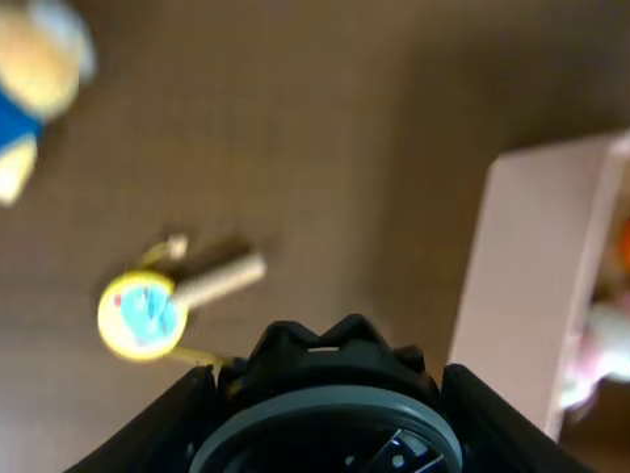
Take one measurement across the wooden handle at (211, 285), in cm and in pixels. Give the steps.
True size: about 5.9 cm
Edge pixels: (175, 303), (264, 261)
Size in the image = sqrt((264 - 175)^2 + (303 - 261)^2) = 98 px
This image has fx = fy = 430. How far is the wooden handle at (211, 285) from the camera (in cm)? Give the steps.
Distance = focal length * true size / size in the image = 430 * 5.9 / 98 = 25.9 cm
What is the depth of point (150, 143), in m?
0.26
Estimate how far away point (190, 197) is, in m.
0.27
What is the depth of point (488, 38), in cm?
29.2
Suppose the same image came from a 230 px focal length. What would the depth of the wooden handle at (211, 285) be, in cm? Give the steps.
Distance = focal length * true size / size in the image = 230 * 5.9 / 98 = 13.8 cm
